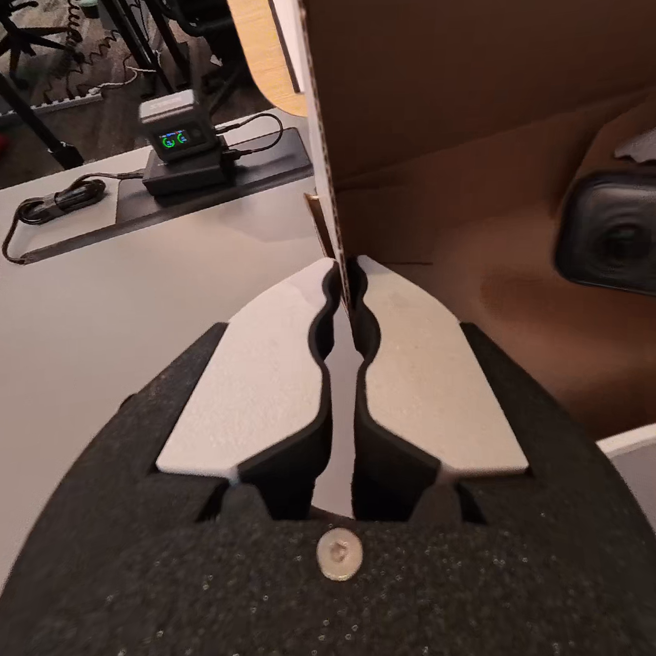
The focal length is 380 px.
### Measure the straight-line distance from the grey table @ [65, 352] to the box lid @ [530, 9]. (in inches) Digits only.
17.5

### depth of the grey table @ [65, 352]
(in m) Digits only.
0.390

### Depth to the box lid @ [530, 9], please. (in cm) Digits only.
12.6

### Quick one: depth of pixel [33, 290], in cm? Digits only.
44.1

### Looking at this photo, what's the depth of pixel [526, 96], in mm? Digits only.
205

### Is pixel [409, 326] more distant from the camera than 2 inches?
Yes.

